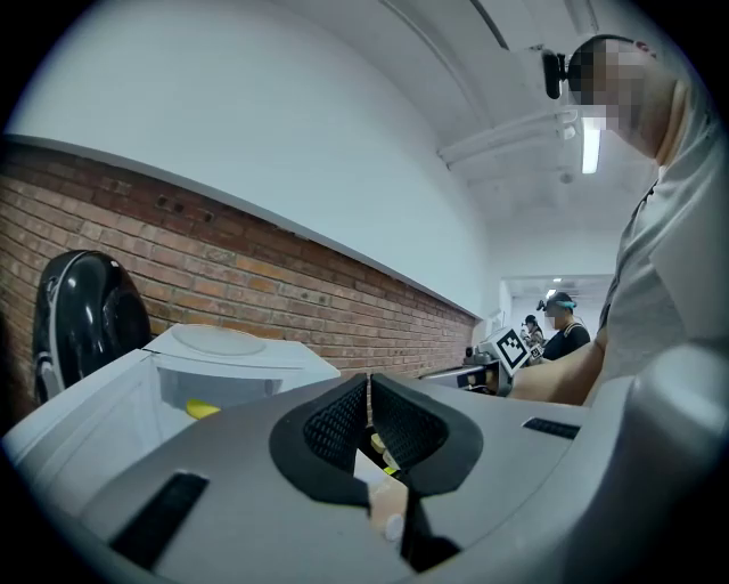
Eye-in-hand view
distance from camera to the spot at pixel [378, 202] (cm):
77.3
the spot at pixel [455, 273] distance to camera (cm):
138.4
the spot at pixel [463, 221] to the spot at pixel [353, 160] dist (cm):
137.8
depth of the spot at pixel [463, 221] (cm):
155.7
viewer distance to the spot at pixel [353, 160] (cm):
66.9
the spot at pixel [475, 178] distance from lens (cm):
167.7
the spot at pixel [412, 282] depth (cm):
100.1
true distance the spot at pixel [475, 178] to the spot at pixel [302, 145] (cm):
213.3
